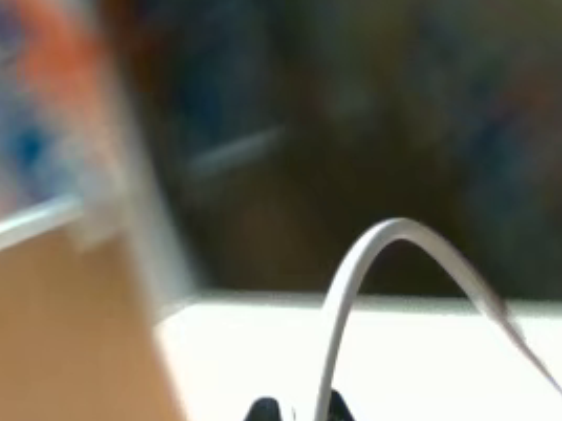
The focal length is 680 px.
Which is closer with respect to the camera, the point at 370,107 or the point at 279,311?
the point at 279,311

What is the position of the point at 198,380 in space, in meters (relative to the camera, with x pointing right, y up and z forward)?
(-0.146, -0.299, 1.207)

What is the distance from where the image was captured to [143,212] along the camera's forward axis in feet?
4.095

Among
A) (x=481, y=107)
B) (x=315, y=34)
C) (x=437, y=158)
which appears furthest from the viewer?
(x=315, y=34)

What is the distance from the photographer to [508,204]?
98.0 centimetres

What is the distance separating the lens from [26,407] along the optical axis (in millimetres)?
1117

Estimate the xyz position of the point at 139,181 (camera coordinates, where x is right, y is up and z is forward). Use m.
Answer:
(-0.259, 0.054, 1.246)

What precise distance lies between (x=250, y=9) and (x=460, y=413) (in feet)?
2.539

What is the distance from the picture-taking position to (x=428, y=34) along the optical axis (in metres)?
0.995

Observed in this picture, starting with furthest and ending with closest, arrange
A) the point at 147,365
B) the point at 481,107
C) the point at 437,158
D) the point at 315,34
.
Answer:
the point at 147,365 → the point at 315,34 → the point at 437,158 → the point at 481,107

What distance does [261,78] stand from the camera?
48.05 inches

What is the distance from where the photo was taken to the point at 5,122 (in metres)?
1.132

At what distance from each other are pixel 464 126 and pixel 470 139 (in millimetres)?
21

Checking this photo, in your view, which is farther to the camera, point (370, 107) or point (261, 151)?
point (261, 151)

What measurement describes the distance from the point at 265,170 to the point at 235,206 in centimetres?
11.1

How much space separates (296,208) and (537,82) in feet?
1.612

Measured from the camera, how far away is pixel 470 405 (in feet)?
2.382

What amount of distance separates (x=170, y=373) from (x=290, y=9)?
688 millimetres

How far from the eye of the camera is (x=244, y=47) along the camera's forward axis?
122.5cm

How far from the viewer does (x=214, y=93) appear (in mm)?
1297

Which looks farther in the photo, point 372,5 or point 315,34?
point 315,34

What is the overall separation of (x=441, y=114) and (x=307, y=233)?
350mm

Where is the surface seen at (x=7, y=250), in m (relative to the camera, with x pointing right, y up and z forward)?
(-0.450, -0.065, 1.117)
